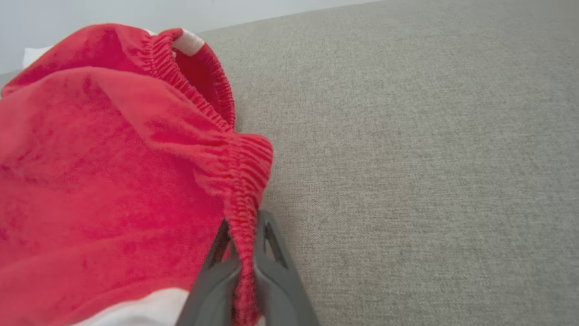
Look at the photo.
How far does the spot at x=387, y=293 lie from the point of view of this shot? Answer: 12.8 cm
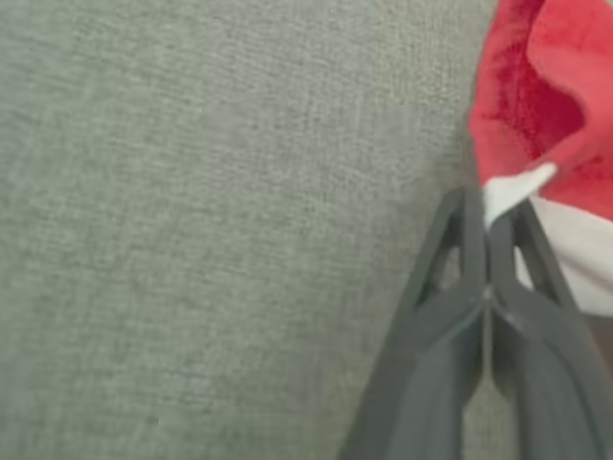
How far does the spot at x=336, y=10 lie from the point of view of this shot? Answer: 17.6 cm
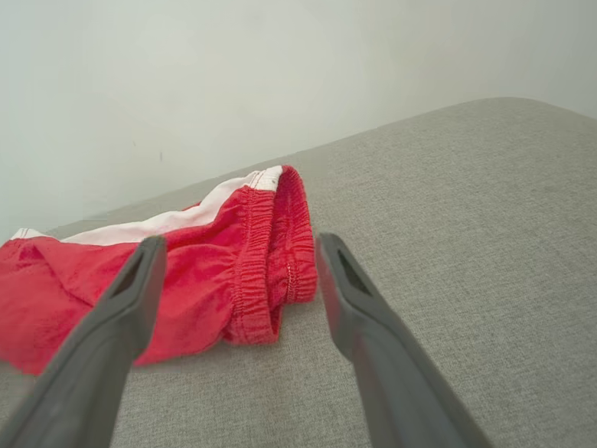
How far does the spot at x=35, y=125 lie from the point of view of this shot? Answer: 58.0 cm
